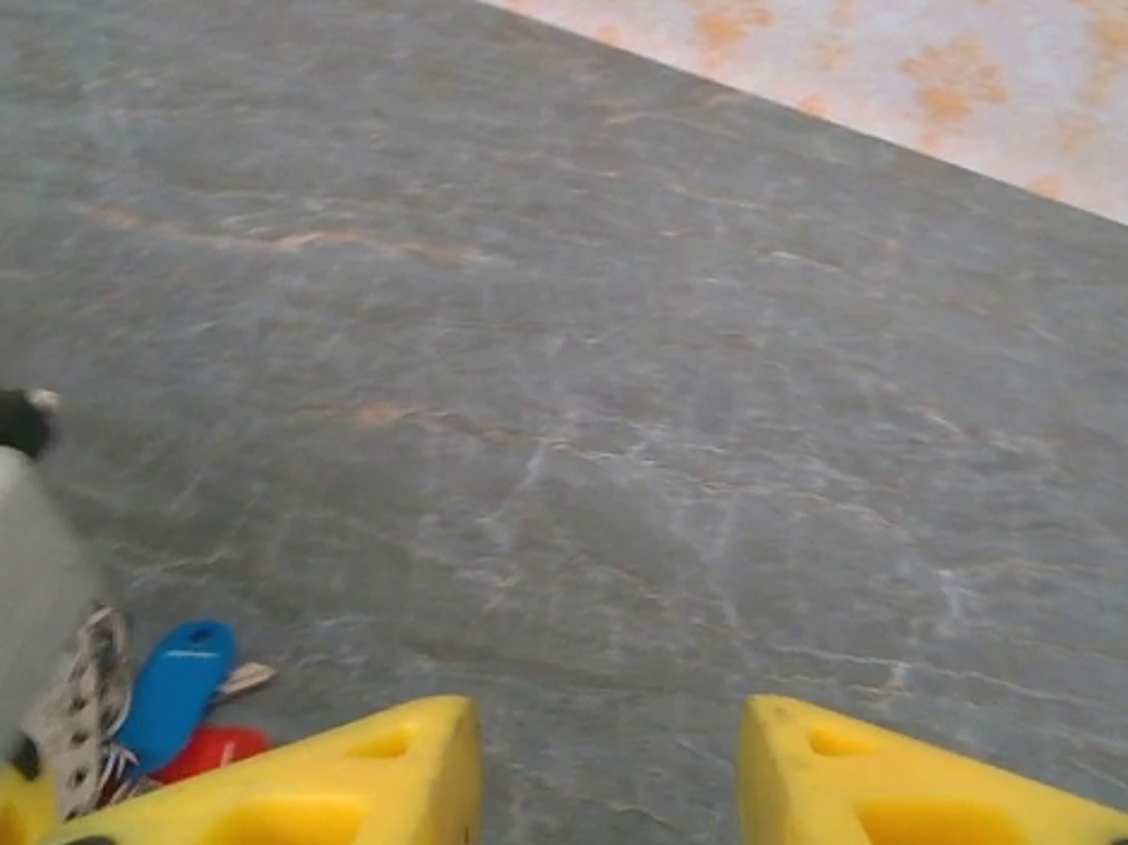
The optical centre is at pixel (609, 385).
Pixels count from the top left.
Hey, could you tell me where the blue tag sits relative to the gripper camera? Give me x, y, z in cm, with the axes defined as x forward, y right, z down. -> (24.4, -11.3, 7.9)
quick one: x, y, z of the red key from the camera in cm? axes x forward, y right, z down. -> (24.0, -10.4, 9.2)
